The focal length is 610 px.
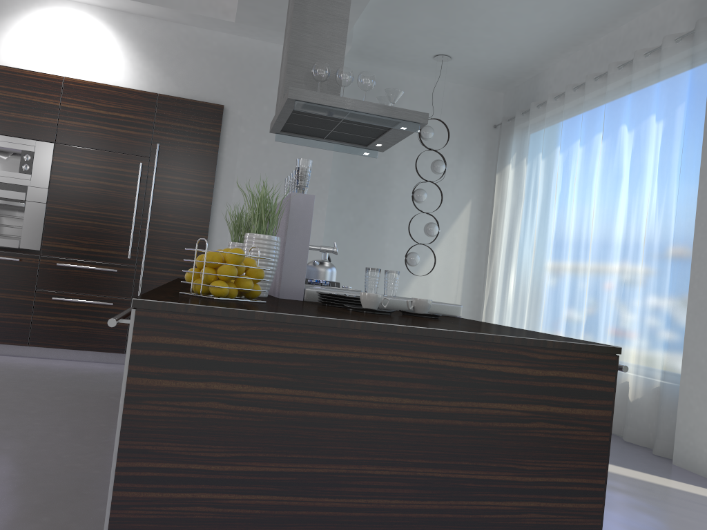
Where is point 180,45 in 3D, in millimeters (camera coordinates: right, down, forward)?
(-1618, -2057, 5727)

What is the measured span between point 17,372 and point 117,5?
129 inches

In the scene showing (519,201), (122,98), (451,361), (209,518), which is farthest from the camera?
(519,201)

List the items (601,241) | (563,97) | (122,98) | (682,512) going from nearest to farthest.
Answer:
(682,512) < (601,241) < (122,98) < (563,97)

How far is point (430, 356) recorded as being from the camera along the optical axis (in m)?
1.54

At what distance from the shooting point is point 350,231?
7.01 m

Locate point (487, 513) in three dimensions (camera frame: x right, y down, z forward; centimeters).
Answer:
(35, 64, 158)

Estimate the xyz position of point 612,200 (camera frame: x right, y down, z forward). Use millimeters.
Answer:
(2181, -545, 5165)

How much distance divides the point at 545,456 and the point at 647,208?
373 centimetres

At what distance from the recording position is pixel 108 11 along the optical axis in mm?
5574

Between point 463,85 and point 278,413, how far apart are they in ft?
21.7

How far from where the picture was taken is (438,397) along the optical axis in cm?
155

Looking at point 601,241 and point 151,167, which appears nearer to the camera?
point 601,241

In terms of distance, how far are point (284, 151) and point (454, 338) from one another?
4680mm

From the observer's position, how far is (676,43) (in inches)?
182

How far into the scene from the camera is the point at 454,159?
7.34m

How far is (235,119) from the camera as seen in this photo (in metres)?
5.85

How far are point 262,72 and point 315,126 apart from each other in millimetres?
1883

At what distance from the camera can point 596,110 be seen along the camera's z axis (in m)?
5.54

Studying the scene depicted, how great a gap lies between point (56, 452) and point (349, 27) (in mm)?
4122

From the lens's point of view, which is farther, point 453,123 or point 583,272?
point 453,123

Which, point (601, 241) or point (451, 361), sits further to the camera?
point (601, 241)

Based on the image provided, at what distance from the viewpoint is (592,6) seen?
514 centimetres
